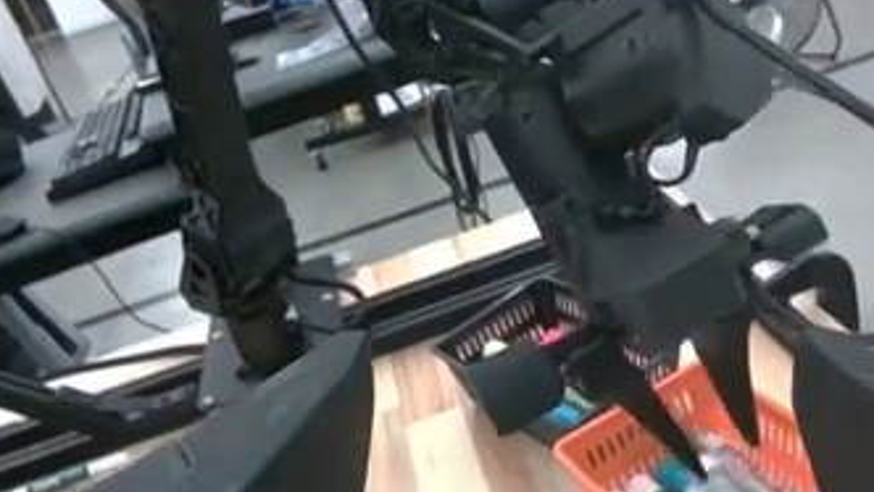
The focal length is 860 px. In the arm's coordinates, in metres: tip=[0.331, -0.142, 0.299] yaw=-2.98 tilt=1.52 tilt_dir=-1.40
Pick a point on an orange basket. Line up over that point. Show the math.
Orange basket: pixel (612, 448)
Where the gripper would land: below the image
Gap right in the image ≈ 0.002 m
Gap up in the image ≈ 0.306 m
Image right, in the arm's axes = (cos(yaw), sin(yaw)) = (cos(-2.98), sin(-2.98)) = (-0.987, -0.161)
Image up, in the arm's axes = (-sin(yaw), cos(yaw)) = (0.161, -0.987)
Move = gap right × image right + gap up × image up = 0.002 × (-0.987, -0.161) + 0.306 × (0.161, -0.987) = (0.047, -0.302) m
New position = tip + move = (0.331, -0.142) + (0.047, -0.302) = (0.378, -0.444) m
Length of the move = √(0.047² + (-0.302)²) = 0.306 m
Lined up before the move (within 0.02 m)? 0.306 ≥ 0.02, so no
